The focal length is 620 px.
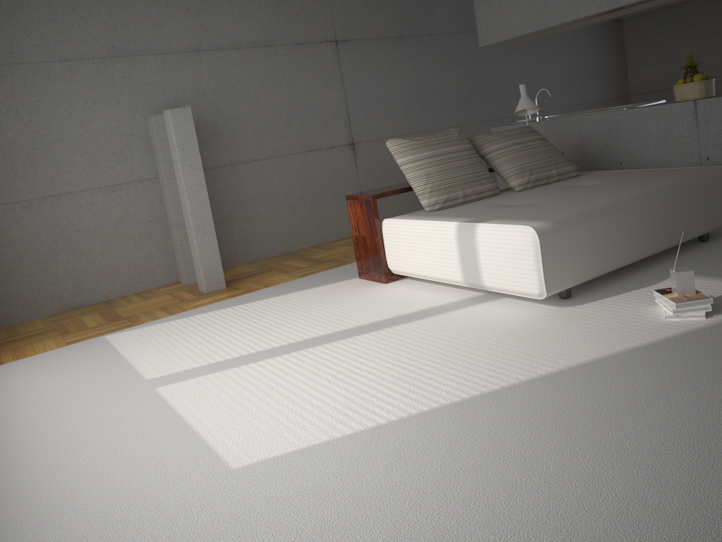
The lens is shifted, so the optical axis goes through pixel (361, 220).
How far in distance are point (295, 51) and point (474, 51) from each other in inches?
108

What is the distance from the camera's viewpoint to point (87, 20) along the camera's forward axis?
5925 millimetres

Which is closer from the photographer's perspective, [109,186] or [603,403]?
[603,403]

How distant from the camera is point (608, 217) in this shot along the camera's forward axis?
3884 mm

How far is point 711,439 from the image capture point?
210cm

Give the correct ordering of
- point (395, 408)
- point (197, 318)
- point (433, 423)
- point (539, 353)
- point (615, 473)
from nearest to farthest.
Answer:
point (615, 473)
point (433, 423)
point (395, 408)
point (539, 353)
point (197, 318)

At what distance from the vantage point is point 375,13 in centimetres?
765

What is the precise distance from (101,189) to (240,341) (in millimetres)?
2843

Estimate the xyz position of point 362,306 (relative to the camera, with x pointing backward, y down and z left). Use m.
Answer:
(-4.40, 0.60, -0.01)

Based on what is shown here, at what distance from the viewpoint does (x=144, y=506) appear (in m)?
2.27

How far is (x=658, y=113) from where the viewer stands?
569cm

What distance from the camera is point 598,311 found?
3.52 m

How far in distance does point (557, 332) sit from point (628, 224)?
112 cm

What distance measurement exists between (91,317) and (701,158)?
18.1 feet

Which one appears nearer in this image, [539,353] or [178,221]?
[539,353]

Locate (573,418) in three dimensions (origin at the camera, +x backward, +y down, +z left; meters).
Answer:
(-2.39, 0.76, -0.81)

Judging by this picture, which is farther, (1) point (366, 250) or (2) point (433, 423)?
(1) point (366, 250)

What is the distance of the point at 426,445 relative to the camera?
7.76 ft

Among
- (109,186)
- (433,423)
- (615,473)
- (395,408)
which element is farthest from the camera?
(109,186)

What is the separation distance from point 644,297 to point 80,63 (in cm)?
524

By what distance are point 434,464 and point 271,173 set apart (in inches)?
201

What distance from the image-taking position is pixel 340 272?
5.65m

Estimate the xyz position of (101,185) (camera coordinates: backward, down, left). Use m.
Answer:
(-6.04, -0.34, 2.51)
